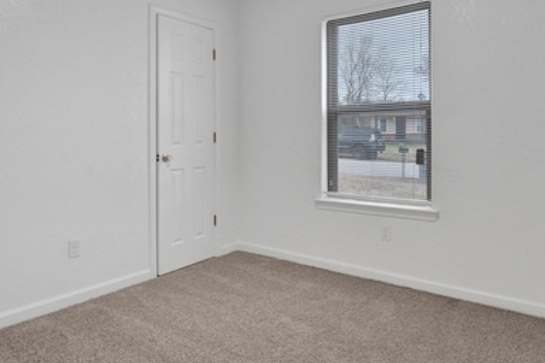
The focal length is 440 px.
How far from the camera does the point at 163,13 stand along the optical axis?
3.59 meters

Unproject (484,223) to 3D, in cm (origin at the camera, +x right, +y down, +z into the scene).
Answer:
(147, 28, 305)

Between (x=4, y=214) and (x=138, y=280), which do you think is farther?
(x=138, y=280)

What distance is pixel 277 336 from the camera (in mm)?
2666

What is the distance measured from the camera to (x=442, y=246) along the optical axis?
3251 mm

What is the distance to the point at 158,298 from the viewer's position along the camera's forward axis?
3.28 metres

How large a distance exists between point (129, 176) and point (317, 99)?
1.68m

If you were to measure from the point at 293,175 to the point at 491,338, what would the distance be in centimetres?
205

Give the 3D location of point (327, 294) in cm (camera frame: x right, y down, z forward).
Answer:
(41, 82, 333)

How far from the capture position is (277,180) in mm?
4166

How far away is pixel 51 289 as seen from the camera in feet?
10.1

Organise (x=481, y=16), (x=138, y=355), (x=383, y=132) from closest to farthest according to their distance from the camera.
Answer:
1. (x=138, y=355)
2. (x=481, y=16)
3. (x=383, y=132)

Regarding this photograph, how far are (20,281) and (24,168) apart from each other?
719mm

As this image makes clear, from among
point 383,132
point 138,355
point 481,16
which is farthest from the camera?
point 383,132

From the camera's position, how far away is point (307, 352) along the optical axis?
8.13ft

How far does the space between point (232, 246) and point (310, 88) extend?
1.74 m

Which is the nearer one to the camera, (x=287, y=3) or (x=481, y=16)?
(x=481, y=16)

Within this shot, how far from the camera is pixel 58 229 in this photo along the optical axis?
121 inches

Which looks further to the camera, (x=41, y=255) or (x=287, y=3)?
(x=287, y=3)

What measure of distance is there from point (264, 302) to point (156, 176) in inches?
53.5

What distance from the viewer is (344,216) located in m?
3.76

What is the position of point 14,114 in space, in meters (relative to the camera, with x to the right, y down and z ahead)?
(-1.61, -0.43, 2.79)

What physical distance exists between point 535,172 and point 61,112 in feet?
10.4
